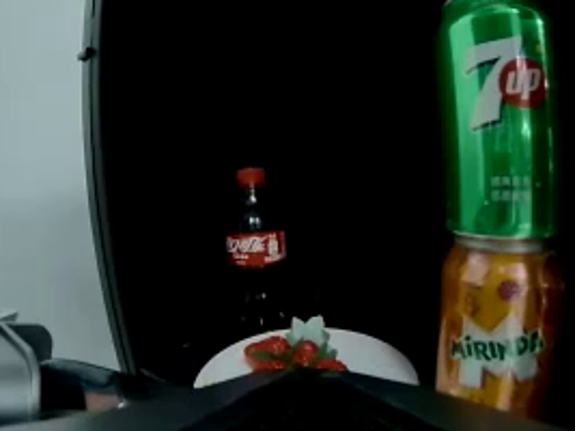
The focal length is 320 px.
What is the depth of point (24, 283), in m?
0.413
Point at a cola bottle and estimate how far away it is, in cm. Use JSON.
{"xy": [257, 246], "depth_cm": 29.1}
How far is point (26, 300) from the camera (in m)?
0.413
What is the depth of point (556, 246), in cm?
11.7
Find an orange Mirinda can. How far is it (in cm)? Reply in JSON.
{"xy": [500, 289], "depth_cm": 11.9}
